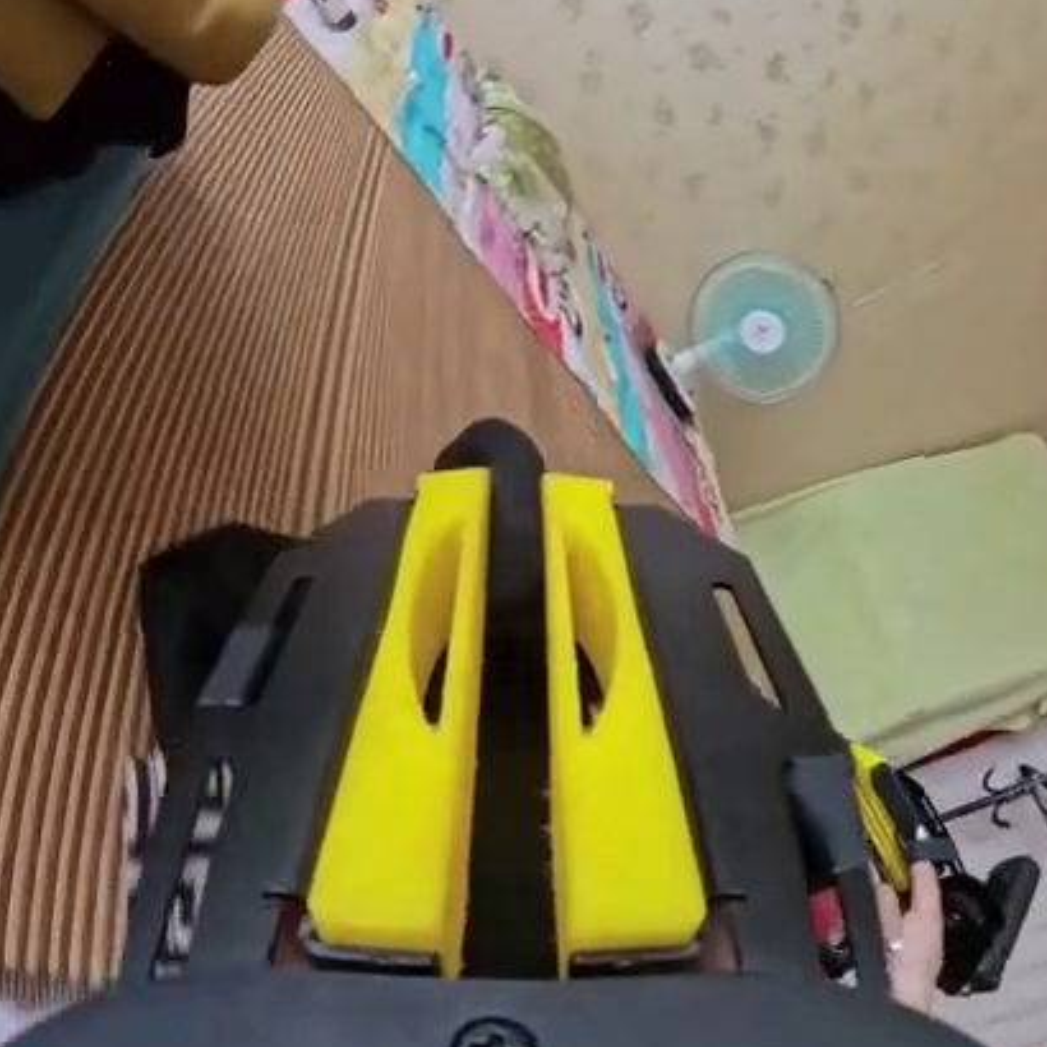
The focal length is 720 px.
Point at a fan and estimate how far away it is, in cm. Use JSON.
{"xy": [759, 330], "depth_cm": 212.7}
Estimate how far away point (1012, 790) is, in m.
2.595
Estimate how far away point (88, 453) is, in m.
0.402
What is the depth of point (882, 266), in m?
2.386
